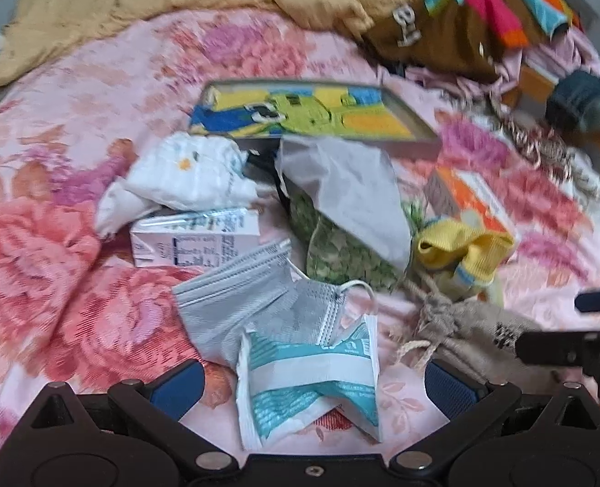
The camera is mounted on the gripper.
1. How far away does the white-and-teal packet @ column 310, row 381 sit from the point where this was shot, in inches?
6.0 in
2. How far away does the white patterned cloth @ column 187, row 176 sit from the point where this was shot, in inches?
11.1 in
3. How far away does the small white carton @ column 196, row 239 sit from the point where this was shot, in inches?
10.7 in
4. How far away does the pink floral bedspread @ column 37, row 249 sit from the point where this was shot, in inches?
8.2 in
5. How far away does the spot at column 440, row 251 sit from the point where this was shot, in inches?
10.3 in
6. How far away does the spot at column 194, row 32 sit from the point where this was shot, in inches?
23.7 in
